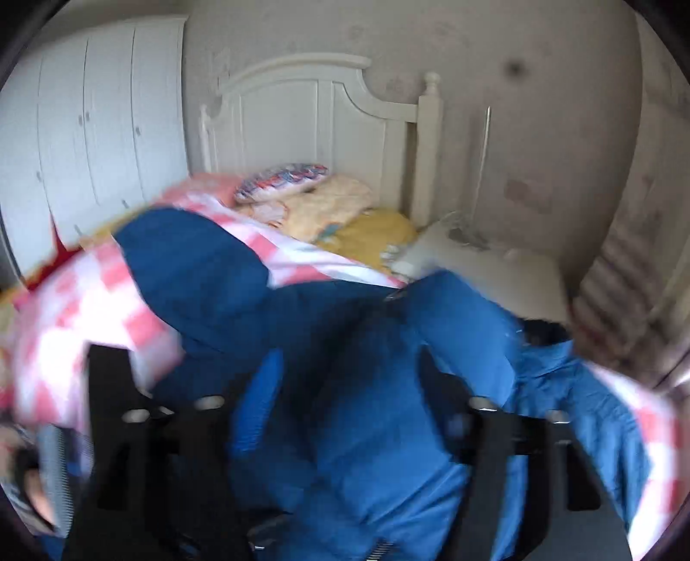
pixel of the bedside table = column 487, row 268
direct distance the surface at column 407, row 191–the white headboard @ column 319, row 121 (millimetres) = 476
